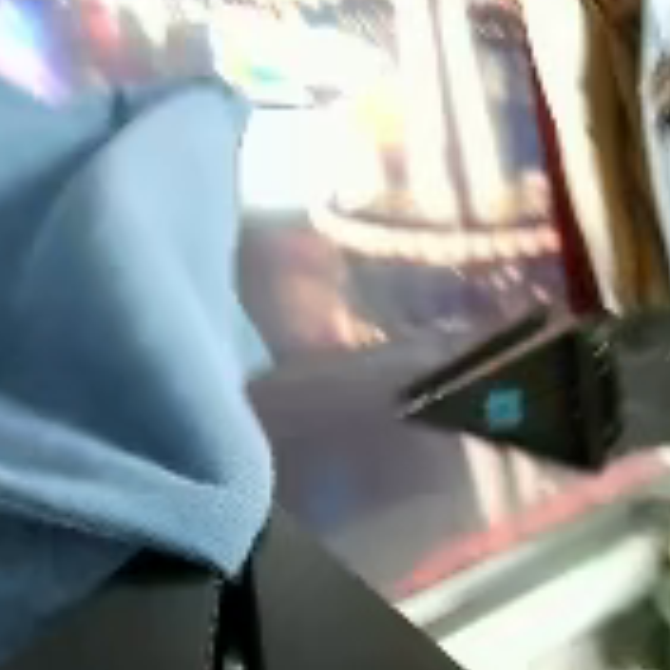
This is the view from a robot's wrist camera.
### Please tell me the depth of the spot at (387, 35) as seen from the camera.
Depth: 660 mm.

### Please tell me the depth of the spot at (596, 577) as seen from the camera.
Depth: 792 mm.

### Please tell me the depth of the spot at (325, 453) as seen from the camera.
Depth: 595 mm.

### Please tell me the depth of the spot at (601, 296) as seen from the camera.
Depth: 808 mm.

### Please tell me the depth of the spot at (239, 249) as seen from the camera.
Depth: 560 mm.

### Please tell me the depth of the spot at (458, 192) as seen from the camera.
Depth: 696 mm.

